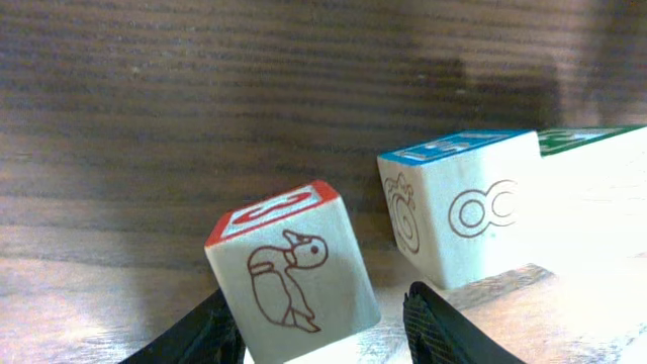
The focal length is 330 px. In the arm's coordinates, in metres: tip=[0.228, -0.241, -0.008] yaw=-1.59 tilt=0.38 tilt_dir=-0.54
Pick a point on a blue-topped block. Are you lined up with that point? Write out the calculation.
Blue-topped block: at (460, 207)
Going straight down, the gripper lands at: (322, 298)
Offset right in the picture: about 0.026 m
Offset up in the picture: about 0.031 m
Picture right, in the arm's axes = (cos(yaw), sin(yaw)) = (cos(-1.59), sin(-1.59)) = (-0.019, -1.000)
Picture up, in the arm's axes = (-sin(yaw), cos(yaw)) = (1.000, -0.019)
Move = offset right * picture right + offset up * picture up = 0.026 * (-0.019, -1.000) + 0.031 * (1.000, -0.019) = (0.031, -0.027) m
Goal = tip + move = (0.228, -0.241) + (0.031, -0.027) = (0.259, -0.268) m
Distance to move = sqrt(0.031^2 + (-0.027)^2) = 0.041 m
Lined up (within 0.02 m)? 0.041 >= 0.02, so no
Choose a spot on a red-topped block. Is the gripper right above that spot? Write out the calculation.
Red-topped block: at (294, 267)
Going straight down, the gripper lands at: (322, 298)
Offset right in the picture: about -0.010 m
Offset up in the picture: about 0.020 m
Picture right, in the arm's axes = (cos(yaw), sin(yaw)) = (cos(-1.59), sin(-1.59)) = (-0.019, -1.000)
Picture up, in the arm's axes = (-sin(yaw), cos(yaw)) = (1.000, -0.019)
Move = offset right * picture right + offset up * picture up = -0.010 * (-0.019, -1.000) + 0.020 * (1.000, -0.019) = (0.020, 0.010) m
Goal = tip + move = (0.228, -0.241) + (0.020, 0.010) = (0.248, -0.231) m
Distance to move = sqrt(0.020^2 + 0.010^2) = 0.022 m
Lined up (within 0.02 m)? 0.022 >= 0.02, so no
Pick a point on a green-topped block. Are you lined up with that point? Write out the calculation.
Green-topped block: at (596, 193)
Going straight down, the gripper lands at: (322, 298)
Offset right in the picture: about 0.063 m
Offset up in the picture: about 0.033 m
Picture right, in the arm's axes = (cos(yaw), sin(yaw)) = (cos(-1.59), sin(-1.59)) = (-0.019, -1.000)
Picture up, in the arm's axes = (-sin(yaw), cos(yaw)) = (1.000, -0.019)
Move = offset right * picture right + offset up * picture up = 0.063 * (-0.019, -1.000) + 0.033 * (1.000, -0.019) = (0.032, -0.064) m
Goal = tip + move = (0.228, -0.241) + (0.032, -0.064) = (0.260, -0.305) m
Distance to move = sqrt(0.032^2 + (-0.064)^2) = 0.072 m
Lined up (within 0.02 m)? 0.072 >= 0.02, so no
